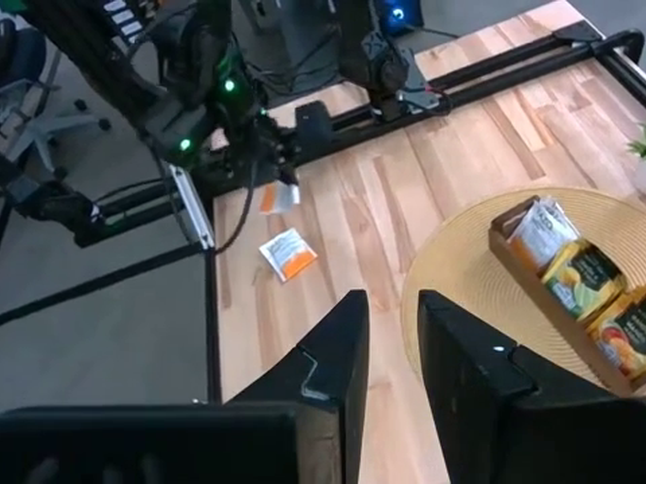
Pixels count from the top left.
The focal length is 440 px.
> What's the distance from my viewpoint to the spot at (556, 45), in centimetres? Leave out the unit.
73.9
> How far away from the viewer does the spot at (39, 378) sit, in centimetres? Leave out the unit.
187.6
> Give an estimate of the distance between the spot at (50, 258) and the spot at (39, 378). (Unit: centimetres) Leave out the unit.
65.0
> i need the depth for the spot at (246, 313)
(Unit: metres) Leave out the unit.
0.673
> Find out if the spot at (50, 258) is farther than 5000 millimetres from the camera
no
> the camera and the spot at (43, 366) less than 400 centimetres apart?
yes
